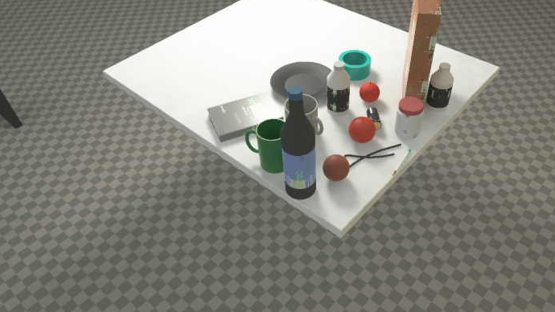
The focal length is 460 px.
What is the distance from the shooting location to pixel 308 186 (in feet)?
3.550

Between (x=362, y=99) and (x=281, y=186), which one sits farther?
(x=362, y=99)

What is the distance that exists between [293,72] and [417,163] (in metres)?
0.938

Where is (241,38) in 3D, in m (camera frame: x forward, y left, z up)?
(1.646, 0.126, 0.419)

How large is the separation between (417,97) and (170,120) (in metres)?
0.709

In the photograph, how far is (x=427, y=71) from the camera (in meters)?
1.166

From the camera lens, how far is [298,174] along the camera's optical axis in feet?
3.422

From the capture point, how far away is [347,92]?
1.263 metres

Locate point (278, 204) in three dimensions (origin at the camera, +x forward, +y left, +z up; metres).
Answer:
(2.010, -0.006, -0.212)

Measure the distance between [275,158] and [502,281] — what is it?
1098 millimetres

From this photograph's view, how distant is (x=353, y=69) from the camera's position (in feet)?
4.580

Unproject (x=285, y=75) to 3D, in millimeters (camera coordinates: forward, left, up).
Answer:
(1455, -25, 256)

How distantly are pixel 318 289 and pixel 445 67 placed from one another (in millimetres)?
939

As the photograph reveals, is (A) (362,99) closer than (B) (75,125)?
Yes

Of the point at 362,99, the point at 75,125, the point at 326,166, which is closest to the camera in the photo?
the point at 326,166

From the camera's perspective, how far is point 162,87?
1.469 meters

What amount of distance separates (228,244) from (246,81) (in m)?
0.736

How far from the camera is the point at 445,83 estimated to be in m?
1.225

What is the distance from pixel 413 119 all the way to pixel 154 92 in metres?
0.790

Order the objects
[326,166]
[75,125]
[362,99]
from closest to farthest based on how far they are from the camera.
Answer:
[326,166]
[362,99]
[75,125]

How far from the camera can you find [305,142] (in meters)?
0.978

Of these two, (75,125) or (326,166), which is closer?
(326,166)

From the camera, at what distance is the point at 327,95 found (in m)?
1.286
